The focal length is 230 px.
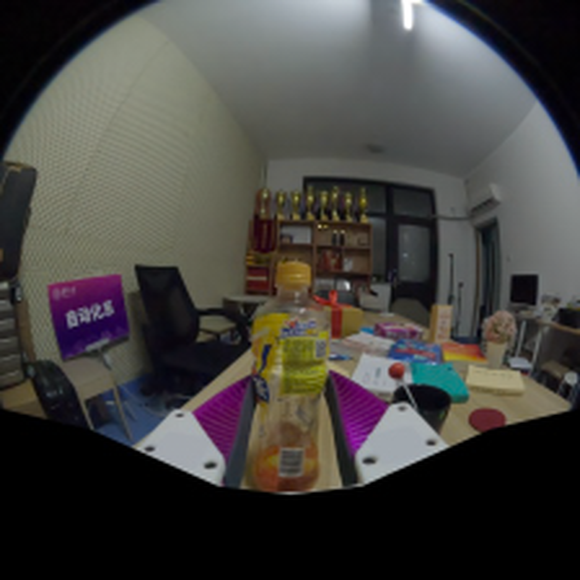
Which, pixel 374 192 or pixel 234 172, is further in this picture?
pixel 374 192

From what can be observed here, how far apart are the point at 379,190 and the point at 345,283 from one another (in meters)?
1.71

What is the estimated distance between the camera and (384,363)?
0.53 meters

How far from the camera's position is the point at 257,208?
10.982 ft

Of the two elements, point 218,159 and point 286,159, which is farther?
point 286,159

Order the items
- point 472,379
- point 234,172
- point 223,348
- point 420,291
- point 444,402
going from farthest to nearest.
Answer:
point 420,291 > point 234,172 > point 223,348 > point 472,379 > point 444,402

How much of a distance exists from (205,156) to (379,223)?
2725 mm

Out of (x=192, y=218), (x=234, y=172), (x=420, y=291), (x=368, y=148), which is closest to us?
(x=192, y=218)

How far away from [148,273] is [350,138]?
3106mm

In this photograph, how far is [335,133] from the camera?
8.511 feet

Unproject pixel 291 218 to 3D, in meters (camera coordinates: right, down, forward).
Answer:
(0.013, -1.046, 3.260)

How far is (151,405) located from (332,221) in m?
3.05

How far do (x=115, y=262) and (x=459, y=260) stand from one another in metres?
4.55

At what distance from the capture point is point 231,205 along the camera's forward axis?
2630mm

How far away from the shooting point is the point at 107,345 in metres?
1.06

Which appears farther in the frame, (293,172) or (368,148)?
(293,172)

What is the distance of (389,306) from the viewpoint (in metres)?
3.36

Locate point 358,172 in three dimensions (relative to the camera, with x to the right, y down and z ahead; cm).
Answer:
(114.0, -195.8, 331.2)

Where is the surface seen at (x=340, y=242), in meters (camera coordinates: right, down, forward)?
(0.724, -0.683, 3.182)

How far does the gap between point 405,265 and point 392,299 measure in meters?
0.59

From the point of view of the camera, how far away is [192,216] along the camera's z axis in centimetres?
190.8

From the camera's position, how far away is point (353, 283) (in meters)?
3.25

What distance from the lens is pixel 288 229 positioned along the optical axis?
10.945 ft
